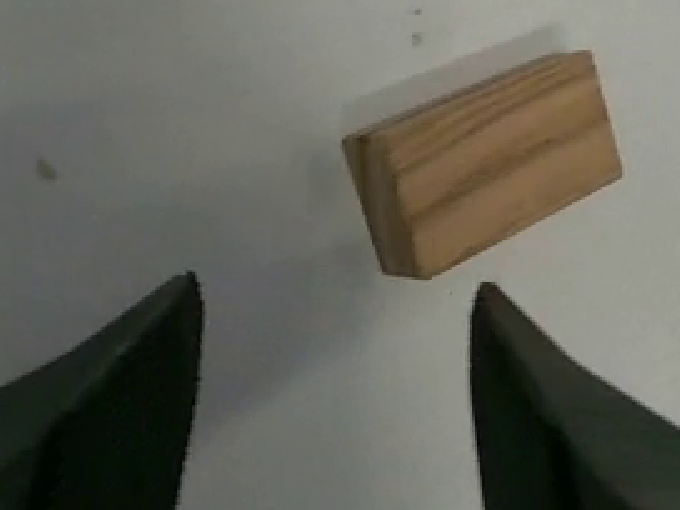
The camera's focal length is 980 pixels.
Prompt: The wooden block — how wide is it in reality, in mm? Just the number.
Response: 31

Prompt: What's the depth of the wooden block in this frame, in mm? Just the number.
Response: 190

